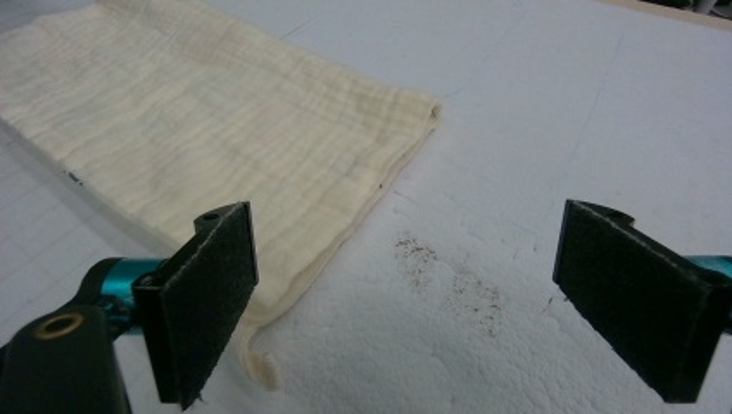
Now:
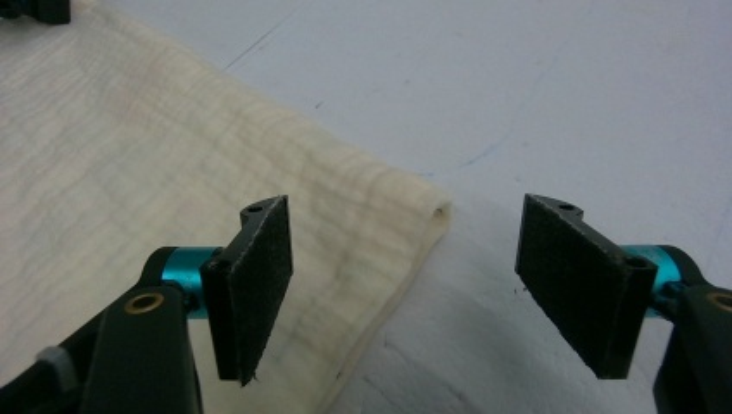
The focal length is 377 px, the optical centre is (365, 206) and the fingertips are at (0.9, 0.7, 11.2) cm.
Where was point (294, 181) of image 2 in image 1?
[345, 95]
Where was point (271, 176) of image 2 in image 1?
[328, 93]
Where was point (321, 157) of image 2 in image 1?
[362, 82]
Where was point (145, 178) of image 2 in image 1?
[234, 95]
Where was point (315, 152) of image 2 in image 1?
[357, 80]
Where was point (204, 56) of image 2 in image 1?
[261, 32]
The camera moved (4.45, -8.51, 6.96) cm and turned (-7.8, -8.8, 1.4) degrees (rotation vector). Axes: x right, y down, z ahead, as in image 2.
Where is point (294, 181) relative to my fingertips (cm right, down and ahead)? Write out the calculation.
Same point in image 1: (345, 95)
Lens distortion: small
With the camera's turn undone = (345, 95) rotated by (7.8, 8.8, -1.4) degrees = (400, 36)
Disparity in y = 36 - 181 = -145 px
Pixels from centre = 36 - 206 = -170 px
Depth = (focal length × move down - pixels from centre × move ahead) / disparity = (377 × (-8.51) - (-170) × 6.96) / (-145) = (-3208.27 - (-1183.2)) / (-145) = -2025.07 / (-145) = 14.0 cm
Right of the camera = (x - centre x) × depth / focal length = (294 - 365) × 14.0 / 377 = -2.6 cm
Down from the camera = (y - centre y) × depth / focal length = (181 - 206) × 14.0 / 377 = -0.9 cm
From the fingertips = (right, down, depth) - fingertips = (-2.6, -0.9, 14.0) - (0.9, 0.7, 11.2) = (-3.5, -1.6, 2.8) cm
Between the fingers? no
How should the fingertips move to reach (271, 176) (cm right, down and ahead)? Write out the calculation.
Same point in image 1: (328, 93)
Lens distortion: small
With the camera's turn undone = (328, 93) rotated by (7.8, 8.8, -1.4) degrees = (382, 35)
Disparity in y = 35 - 176 = -141 px
Pixels from centre = 35 - 206 = -171 px
Depth = (focal length × move down - pixels from centre × move ahead) / disparity = (377 × (-8.51) - (-171) × 6.96) / (-141) = (-3208.27 - (-1190.16)) / (-141) = -2018.11 / (-141) = 14.3 cm
Right of the camera = (x - centre x) × depth / focal length = (271 - 365) × 14.3 / 377 = -3.6 cm
Down from the camera = (y - centre y) × depth / focal length = (176 - 206) × 14.3 / 377 = -1.1 cm
From the fingertips = (right, down, depth) - fingertips = (-3.6, -1.1, 14.3) - (0.9, 0.7, 11.2) = (-4.5, -1.8, 3.1) cm
Between the fingers? no
